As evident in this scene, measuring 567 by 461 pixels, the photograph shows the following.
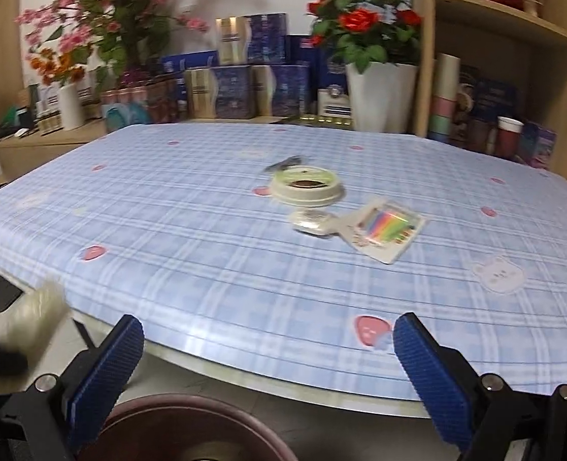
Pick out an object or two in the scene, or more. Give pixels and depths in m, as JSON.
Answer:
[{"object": "tape roll", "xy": [306, 185], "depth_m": 0.350}, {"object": "bin", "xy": [219, 405], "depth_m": 0.293}, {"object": "colourful card", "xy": [386, 225], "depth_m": 0.299}, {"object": "blue plaid table", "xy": [219, 261], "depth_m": 0.260}]

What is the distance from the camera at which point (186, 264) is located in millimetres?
254

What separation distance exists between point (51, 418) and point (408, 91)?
0.764 m

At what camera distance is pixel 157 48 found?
1027 mm

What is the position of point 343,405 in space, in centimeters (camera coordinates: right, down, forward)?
(4.0, 11.1, 17.5)

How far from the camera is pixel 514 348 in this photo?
16.9 cm

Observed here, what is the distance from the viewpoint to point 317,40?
0.678 meters

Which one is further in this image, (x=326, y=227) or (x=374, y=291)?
(x=326, y=227)

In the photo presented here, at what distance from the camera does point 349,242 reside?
28.1 cm

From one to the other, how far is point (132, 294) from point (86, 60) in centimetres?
114.1

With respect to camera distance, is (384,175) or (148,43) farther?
(148,43)

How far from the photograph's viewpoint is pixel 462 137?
2.239 feet

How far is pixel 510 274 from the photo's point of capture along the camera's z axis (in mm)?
238

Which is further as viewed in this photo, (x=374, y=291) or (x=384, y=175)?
(x=384, y=175)

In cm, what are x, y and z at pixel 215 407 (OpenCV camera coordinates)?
(-7.1, 19.0, 29.2)

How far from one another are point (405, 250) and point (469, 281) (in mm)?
68

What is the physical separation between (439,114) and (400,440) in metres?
0.724

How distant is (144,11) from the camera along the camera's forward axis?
852 millimetres
